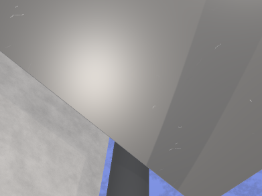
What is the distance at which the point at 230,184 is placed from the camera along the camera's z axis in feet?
1.842

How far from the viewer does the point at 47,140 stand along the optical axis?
0.968 m

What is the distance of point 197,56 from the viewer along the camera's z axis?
456 mm

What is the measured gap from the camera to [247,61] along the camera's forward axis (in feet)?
1.495

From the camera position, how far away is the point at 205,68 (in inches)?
18.27

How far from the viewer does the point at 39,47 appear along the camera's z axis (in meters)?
0.462

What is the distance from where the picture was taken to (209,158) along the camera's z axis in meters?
0.537

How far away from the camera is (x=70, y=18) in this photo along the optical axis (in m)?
0.440

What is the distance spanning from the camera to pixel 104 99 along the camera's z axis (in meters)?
0.495
